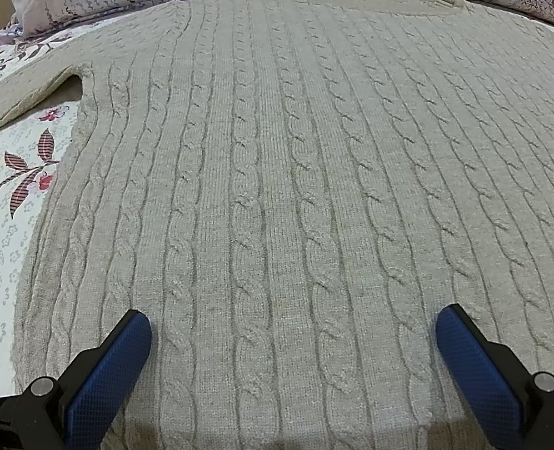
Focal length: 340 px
the surface at (174, 284) or the surface at (234, 398) nearer camera ... surface at (234, 398)
the surface at (239, 209) distance from lens (cm) ... 13.6
the surface at (473, 130) distance to camera (cm) ... 15.8
range to the surface at (47, 331) (cm) ... 10.7
